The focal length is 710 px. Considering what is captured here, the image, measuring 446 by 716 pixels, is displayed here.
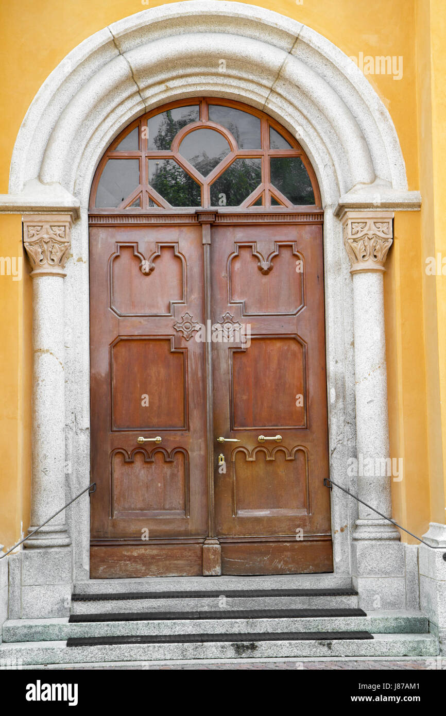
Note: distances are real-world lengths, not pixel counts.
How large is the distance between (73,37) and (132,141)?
86 centimetres

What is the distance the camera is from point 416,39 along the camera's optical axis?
18.0ft

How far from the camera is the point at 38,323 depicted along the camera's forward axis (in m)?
5.28

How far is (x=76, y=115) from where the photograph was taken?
17.7ft

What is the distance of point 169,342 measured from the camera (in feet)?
18.4

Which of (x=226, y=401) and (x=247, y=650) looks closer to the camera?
(x=247, y=650)

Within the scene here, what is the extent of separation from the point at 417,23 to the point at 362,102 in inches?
29.1

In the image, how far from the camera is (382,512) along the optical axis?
5.29 metres

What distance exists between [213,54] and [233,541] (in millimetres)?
3778

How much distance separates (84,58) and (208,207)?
1.44m

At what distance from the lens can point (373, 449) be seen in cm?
533

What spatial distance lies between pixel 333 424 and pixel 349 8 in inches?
127

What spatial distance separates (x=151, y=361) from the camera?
5.59 meters

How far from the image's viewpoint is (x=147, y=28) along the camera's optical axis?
17.8 feet

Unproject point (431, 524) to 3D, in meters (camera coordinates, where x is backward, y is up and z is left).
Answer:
(-5.10, -1.19, -1.49)

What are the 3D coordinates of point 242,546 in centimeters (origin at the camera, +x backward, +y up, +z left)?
(-549, -146, -15)

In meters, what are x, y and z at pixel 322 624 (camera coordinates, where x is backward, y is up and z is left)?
(-4.98, -1.87, -0.70)

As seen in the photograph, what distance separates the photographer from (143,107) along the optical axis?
5652mm

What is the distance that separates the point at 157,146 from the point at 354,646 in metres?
4.04
